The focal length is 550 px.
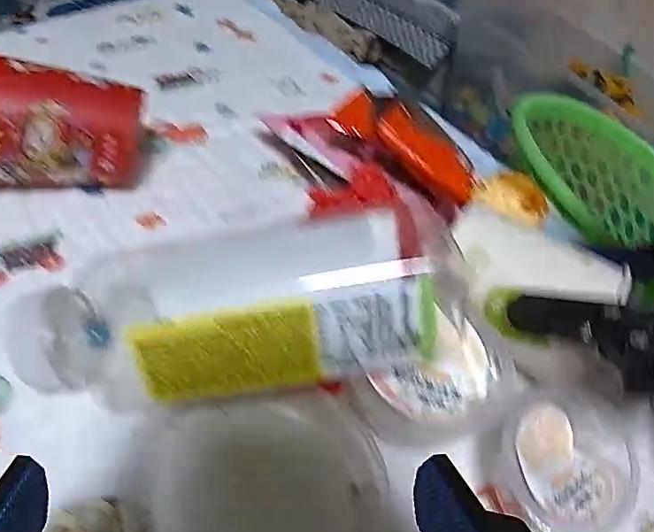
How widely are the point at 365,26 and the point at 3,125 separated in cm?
104.1

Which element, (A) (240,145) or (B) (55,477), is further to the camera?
(A) (240,145)

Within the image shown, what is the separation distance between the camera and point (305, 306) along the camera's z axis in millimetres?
167

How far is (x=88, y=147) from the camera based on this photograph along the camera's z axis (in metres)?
0.253

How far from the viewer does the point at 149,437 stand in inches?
7.60

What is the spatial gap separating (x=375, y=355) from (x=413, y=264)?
3.2 cm

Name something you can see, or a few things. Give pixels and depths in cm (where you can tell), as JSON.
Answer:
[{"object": "clear bottle", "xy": [247, 319]}, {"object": "cup", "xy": [521, 257], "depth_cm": 23.1}, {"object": "clear round lid", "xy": [256, 505]}]

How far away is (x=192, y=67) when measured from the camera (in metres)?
0.409

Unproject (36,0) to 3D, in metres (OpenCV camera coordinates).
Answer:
(-0.562, -0.567, 0.909)

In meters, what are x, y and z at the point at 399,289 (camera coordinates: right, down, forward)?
(0.023, 0.007, 0.170)

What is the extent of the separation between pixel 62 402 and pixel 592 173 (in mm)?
541

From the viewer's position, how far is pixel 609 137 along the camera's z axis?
0.506 meters

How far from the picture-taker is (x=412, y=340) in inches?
6.97

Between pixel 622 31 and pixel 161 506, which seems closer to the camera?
pixel 161 506

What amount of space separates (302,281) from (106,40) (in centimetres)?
38.2

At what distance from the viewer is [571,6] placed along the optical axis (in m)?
0.979

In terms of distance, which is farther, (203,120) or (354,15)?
(354,15)

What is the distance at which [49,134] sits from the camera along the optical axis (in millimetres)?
242
